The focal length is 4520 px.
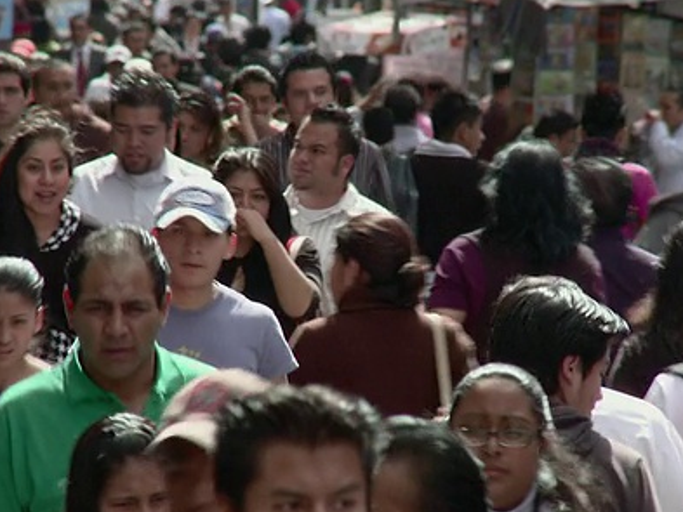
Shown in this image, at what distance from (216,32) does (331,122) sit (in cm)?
4514

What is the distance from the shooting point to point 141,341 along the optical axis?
10.9 meters

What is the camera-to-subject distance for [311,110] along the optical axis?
2047 centimetres

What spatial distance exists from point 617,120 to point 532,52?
36.5 ft

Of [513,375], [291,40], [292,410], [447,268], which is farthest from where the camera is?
[291,40]

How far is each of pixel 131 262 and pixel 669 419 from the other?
5.93 feet

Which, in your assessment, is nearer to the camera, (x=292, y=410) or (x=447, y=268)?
(x=292, y=410)

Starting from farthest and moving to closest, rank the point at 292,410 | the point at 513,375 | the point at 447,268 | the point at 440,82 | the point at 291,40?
the point at 291,40 → the point at 440,82 → the point at 447,268 → the point at 513,375 → the point at 292,410

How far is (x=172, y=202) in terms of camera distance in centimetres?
1380

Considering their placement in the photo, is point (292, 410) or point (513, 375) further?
point (513, 375)

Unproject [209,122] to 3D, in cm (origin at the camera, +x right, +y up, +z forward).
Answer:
(-63, 63, 2144)

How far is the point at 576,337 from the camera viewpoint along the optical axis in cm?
1105

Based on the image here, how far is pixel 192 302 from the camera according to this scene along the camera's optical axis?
44.0 feet

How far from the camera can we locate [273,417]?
704cm

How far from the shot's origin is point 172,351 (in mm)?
13216

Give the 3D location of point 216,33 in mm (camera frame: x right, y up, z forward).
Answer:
(-1725, 3067, 62351)

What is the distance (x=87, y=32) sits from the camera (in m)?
51.4

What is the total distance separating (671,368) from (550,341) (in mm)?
1390

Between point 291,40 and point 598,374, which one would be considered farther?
point 291,40

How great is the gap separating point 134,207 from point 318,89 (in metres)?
5.85

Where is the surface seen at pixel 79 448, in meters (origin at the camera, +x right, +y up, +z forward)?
(-0.53, -0.39, 9.21)

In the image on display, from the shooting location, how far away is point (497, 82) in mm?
40324

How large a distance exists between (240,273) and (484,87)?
104ft
